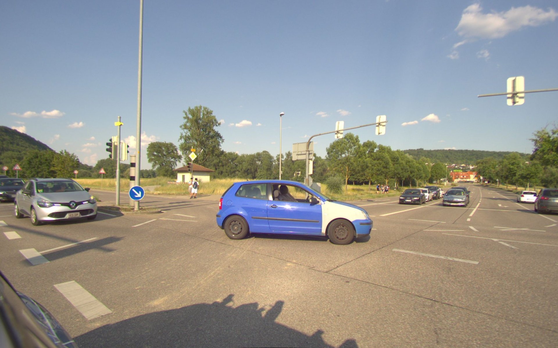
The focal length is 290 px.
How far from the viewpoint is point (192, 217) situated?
38.1 feet

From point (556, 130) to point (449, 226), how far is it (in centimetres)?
2927

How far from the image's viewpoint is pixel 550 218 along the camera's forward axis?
1443cm

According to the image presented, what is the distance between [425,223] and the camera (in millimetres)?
10996

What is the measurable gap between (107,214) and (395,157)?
54.9 metres

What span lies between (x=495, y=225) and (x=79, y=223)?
1453 cm

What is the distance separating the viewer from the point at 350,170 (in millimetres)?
43067

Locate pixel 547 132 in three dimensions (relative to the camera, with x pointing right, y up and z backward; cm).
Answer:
(2844, 407, -3022)

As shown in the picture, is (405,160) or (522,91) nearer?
(522,91)

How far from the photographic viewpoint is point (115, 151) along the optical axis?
14253 mm

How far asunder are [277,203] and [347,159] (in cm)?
3656

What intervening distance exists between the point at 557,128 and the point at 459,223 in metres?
28.7

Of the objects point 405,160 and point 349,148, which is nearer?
point 349,148

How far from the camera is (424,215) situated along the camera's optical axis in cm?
1473

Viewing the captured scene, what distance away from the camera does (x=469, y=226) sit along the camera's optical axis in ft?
34.6

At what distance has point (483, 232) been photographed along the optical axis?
9.06 m

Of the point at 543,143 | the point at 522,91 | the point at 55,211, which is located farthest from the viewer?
the point at 543,143

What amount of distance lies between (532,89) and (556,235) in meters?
8.23

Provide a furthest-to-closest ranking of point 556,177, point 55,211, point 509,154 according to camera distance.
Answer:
1. point 509,154
2. point 556,177
3. point 55,211

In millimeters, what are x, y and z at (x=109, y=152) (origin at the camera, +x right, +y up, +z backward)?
(-7772, 967, -13671)

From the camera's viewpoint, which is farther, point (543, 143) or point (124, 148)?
point (543, 143)

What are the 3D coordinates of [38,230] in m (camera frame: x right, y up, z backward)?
(-6.80, -1.60, -8.34)

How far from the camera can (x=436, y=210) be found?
61.5ft
